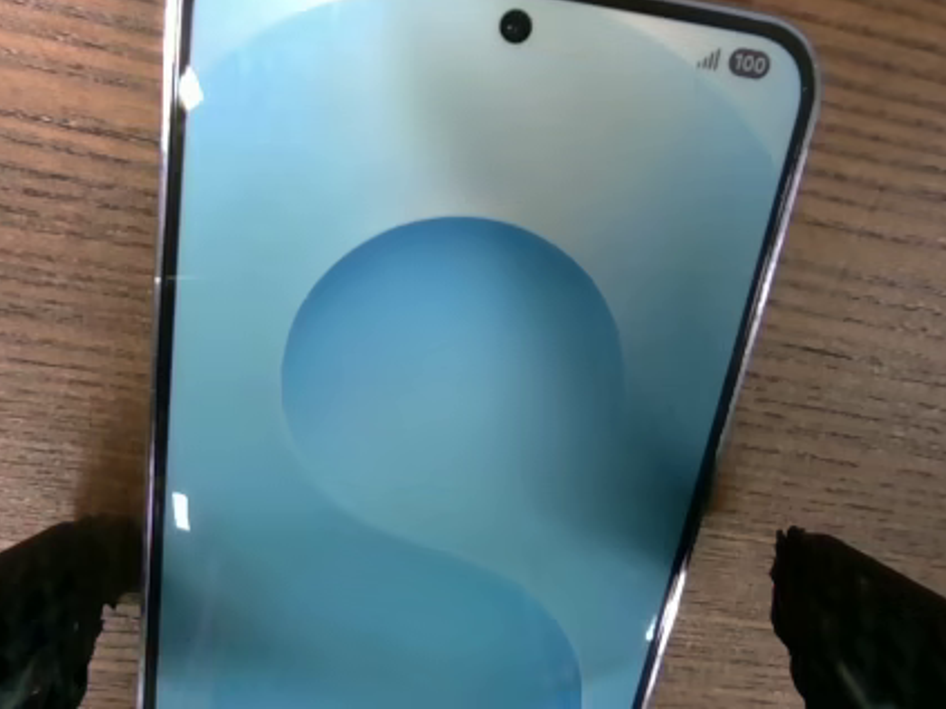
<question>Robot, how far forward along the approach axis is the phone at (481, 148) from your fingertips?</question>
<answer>Estimated 0.012 m.</answer>
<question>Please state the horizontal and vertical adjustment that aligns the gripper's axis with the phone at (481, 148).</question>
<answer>Move 0.004 m to the right and 0.052 m up.</answer>
